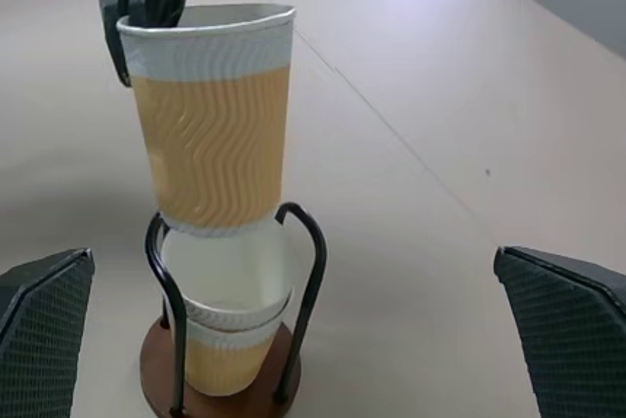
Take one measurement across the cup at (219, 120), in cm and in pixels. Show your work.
Actual size ≈ 5.8 cm
Edge pixels: (140, 120), (286, 120)
Size in pixels = 286 − 140 = 146 px
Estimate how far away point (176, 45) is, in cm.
20.0
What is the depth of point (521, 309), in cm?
9.6
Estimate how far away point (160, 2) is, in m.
0.254
